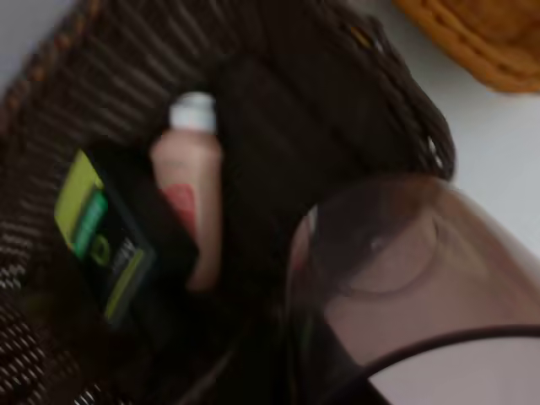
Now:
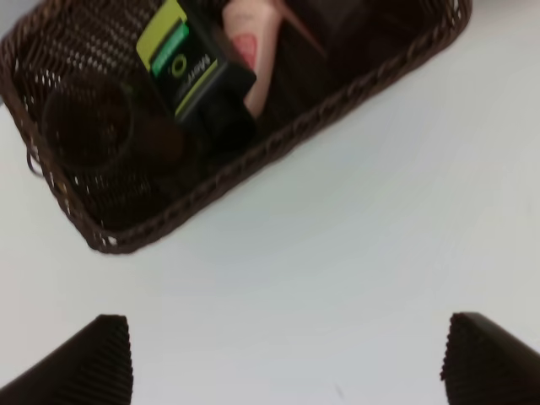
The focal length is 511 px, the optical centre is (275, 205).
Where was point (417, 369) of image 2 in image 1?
out of view
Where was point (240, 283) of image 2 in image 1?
out of view
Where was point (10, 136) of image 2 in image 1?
out of view
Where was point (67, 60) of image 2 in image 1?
out of view
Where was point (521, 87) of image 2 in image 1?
out of view
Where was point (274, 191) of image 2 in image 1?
hidden
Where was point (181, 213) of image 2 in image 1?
out of view
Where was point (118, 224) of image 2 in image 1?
out of view
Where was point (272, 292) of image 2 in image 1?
out of view
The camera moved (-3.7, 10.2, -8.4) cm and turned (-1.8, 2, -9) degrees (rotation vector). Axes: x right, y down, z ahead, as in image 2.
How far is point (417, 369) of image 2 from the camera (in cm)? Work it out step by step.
Match in image 1: out of view, so can't triangulate
Depth by eye ~ 39.3 cm
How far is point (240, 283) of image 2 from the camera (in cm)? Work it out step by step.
Match in image 1: out of view, so can't triangulate
Depth by eye ~ 42.0 cm
